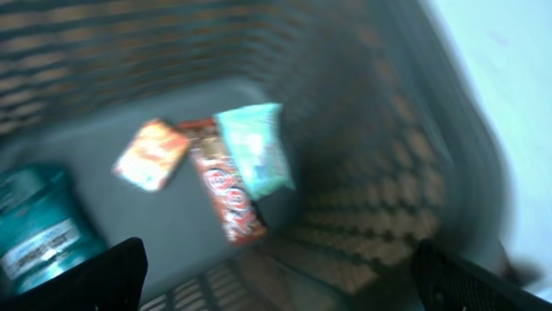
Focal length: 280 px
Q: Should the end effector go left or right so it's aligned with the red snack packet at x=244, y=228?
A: For the red snack packet at x=244, y=228, it's left.
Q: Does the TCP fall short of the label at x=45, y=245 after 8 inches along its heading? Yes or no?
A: no
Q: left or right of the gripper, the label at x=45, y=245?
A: Left, no doubt.
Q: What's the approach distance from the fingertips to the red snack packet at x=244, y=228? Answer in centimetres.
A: Estimated 20.8 centimetres.
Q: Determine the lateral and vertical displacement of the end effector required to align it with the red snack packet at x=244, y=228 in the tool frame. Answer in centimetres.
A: Go 4.2 centimetres left and 16.7 centimetres down.
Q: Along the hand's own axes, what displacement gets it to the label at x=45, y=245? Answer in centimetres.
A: You'd move 22.8 centimetres left, 12.7 centimetres down and 13.4 centimetres forward.
